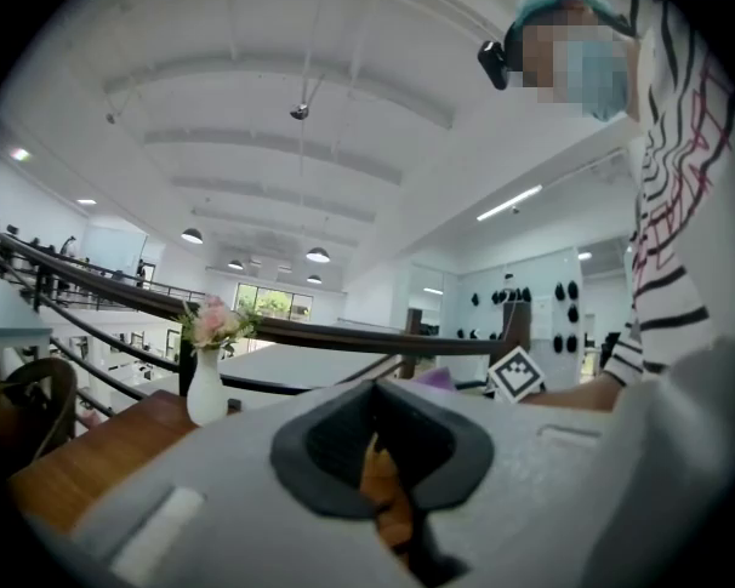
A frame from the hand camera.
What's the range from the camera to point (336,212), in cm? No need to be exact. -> roughly 438 centimeters
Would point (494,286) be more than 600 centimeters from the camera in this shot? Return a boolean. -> false
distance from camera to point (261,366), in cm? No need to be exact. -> roughly 185 centimeters
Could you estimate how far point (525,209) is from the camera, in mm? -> roughly 2597 millimeters
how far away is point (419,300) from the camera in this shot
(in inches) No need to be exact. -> roughly 169 inches
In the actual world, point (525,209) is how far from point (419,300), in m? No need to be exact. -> roughly 2.99 meters
